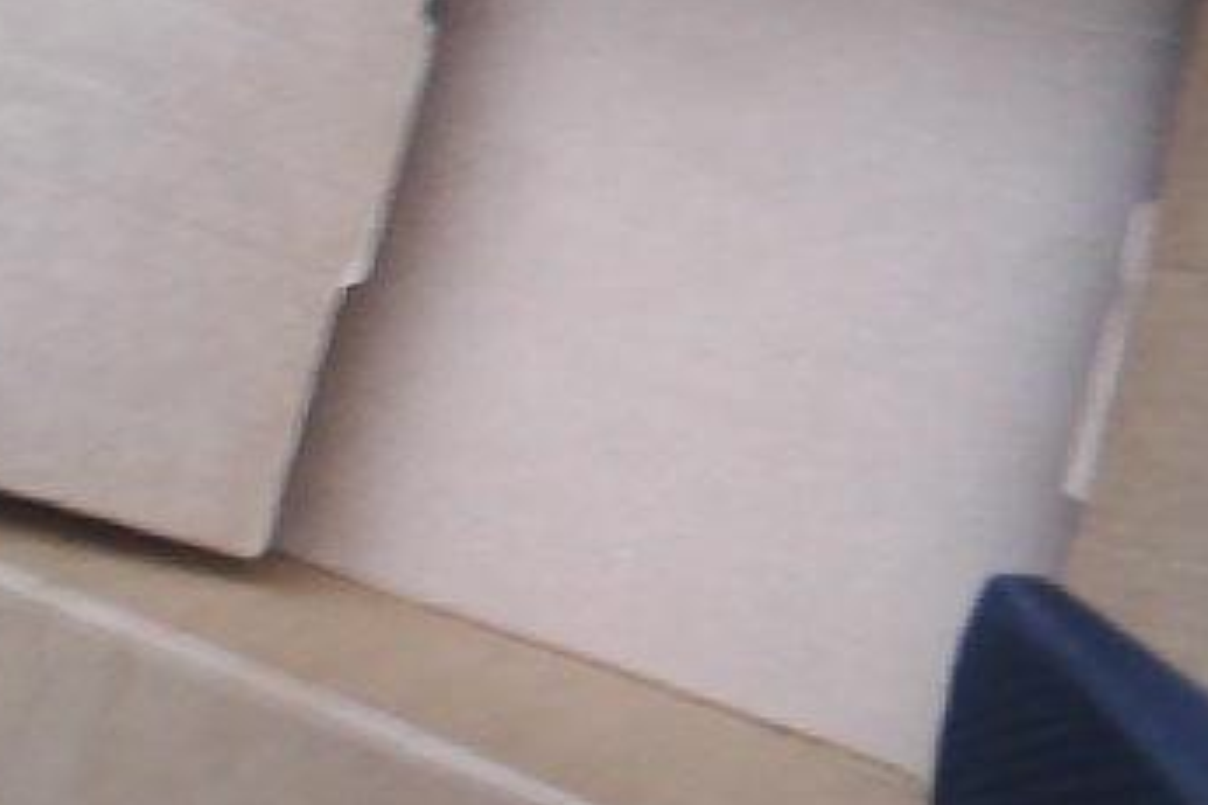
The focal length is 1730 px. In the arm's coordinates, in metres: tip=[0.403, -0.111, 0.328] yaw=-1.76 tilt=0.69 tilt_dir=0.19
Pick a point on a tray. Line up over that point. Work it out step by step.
Tray: pixel (751, 390)
Going straight down, the gripper lands at: (745, 707)
Offset right in the picture ≈ 0.004 m
Offset up in the picture ≈ 0.065 m
Picture right, in the arm's axes = (cos(yaw), sin(yaw)) = (cos(-1.76), sin(-1.76)) = (-0.188, -0.982)
Picture up, in the arm's axes = (-sin(yaw), cos(yaw)) = (0.982, -0.188)
Move = offset right · picture right + offset up · picture up = 0.004 · (-0.188, -0.982) + 0.065 · (0.982, -0.188) = (0.063, -0.016) m
New position = tip + move = (0.403, -0.111) + (0.063, -0.016) = (0.466, -0.127) m
Distance to move = √(0.063² + (-0.016)²) = 0.065 m
Lined up before the move (within 0.02 m)? 0.065 ≥ 0.02, so no
